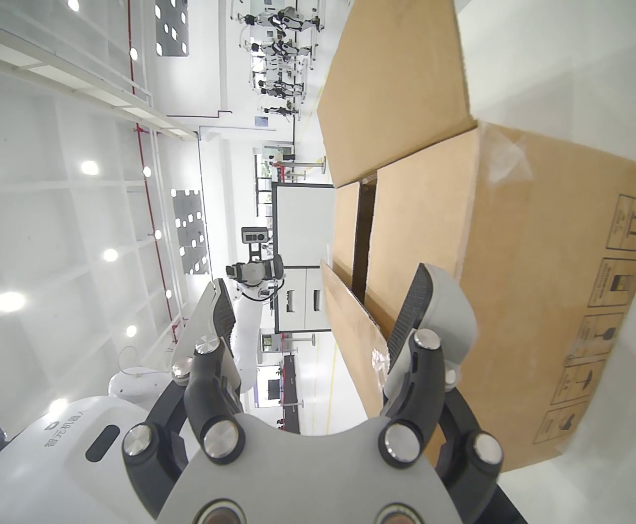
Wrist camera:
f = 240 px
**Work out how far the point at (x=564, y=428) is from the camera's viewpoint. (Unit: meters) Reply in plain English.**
The distance from the camera to the point at (x=564, y=428) is 0.184 m.

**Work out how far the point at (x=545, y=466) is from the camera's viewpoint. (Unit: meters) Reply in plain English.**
The distance from the camera to the point at (x=545, y=466) is 0.218 m.

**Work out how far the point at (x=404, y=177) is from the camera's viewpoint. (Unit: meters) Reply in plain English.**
The distance from the camera to the point at (x=404, y=177) is 0.175 m.

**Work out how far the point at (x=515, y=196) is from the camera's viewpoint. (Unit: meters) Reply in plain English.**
The distance from the camera to the point at (x=515, y=196) is 0.120 m.

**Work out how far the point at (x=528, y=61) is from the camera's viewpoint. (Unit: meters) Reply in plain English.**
The distance from the camera to the point at (x=528, y=61) is 0.222 m.

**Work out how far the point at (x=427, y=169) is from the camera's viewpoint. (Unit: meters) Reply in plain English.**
The distance from the camera to the point at (x=427, y=169) is 0.148 m.

